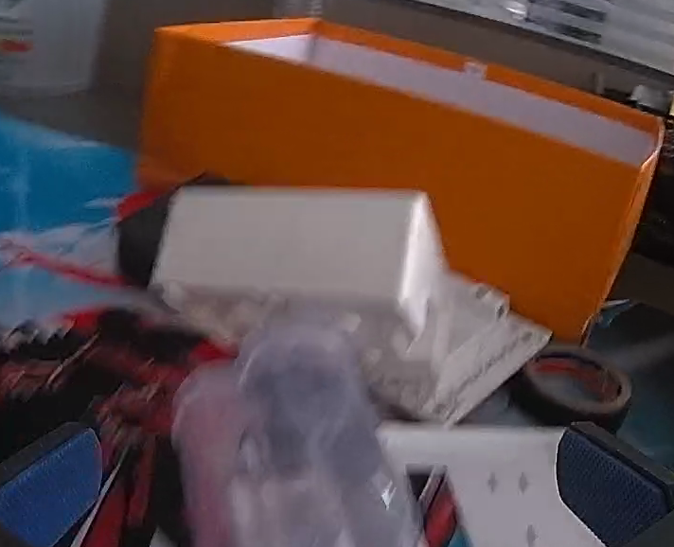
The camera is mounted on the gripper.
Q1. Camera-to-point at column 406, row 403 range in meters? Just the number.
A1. 0.276

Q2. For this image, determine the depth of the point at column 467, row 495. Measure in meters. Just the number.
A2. 0.241

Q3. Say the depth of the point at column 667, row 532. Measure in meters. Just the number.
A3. 0.072

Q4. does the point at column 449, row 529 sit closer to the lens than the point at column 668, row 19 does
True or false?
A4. True

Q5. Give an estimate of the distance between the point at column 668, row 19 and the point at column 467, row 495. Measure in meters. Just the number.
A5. 0.493

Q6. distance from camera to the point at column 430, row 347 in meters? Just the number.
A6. 0.284

